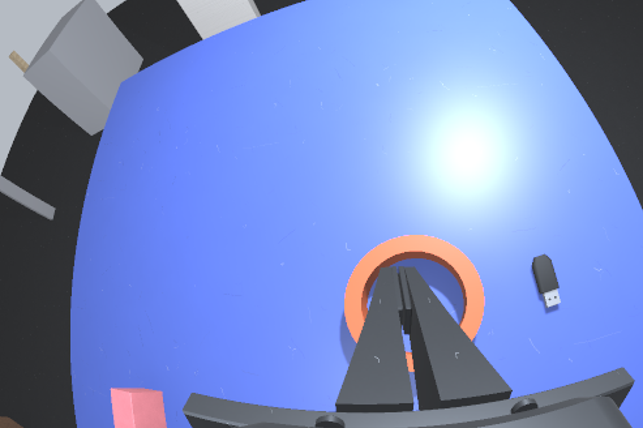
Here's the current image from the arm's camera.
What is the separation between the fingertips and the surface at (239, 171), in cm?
It's 26.2 cm.
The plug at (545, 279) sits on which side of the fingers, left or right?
Right for the plug at (545, 279).
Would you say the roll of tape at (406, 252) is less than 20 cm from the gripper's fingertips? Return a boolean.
true
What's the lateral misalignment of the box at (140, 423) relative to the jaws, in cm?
Just about 21.9 cm left.
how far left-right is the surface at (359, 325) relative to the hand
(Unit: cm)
Should be 1.8 cm left.
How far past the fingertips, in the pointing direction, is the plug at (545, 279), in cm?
Roughly 9.0 cm ahead of the tips.
